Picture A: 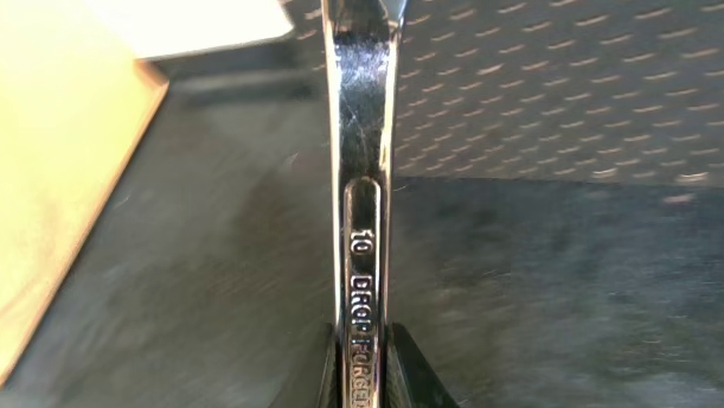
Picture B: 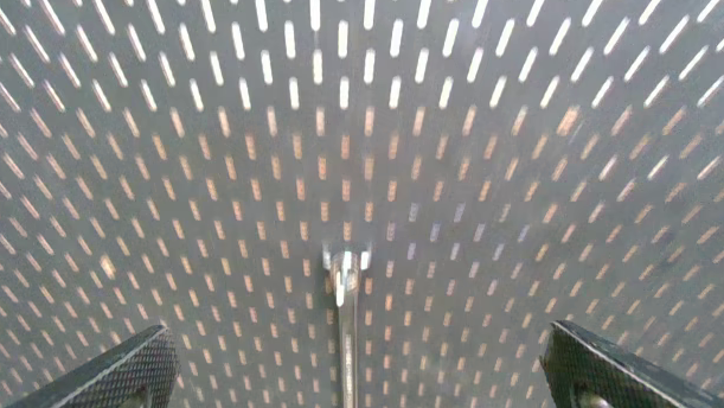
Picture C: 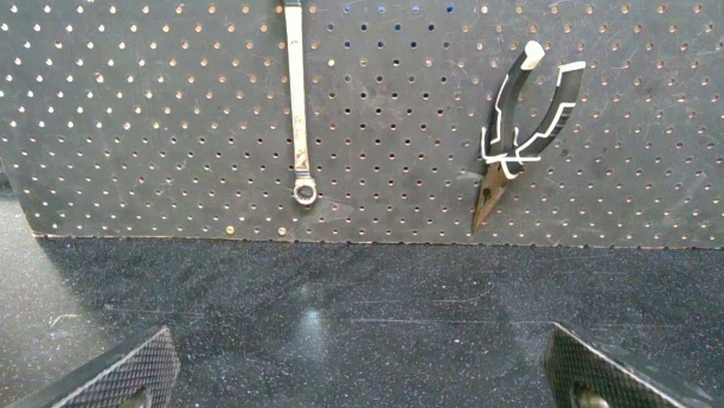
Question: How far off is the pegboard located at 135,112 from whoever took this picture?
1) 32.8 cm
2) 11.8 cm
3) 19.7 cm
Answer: 1

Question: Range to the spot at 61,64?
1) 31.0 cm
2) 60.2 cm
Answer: 1

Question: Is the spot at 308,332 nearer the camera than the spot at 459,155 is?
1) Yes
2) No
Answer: 1

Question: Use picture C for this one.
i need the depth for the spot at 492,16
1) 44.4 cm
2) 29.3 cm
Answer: 2

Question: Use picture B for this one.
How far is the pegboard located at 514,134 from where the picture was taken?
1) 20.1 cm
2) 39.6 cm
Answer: 1

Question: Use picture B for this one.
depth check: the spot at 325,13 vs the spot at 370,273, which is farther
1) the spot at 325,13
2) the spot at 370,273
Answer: 2

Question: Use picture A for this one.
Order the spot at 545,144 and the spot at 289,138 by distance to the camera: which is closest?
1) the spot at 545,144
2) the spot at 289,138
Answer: 1

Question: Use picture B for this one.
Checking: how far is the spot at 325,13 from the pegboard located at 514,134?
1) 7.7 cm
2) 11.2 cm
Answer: 2

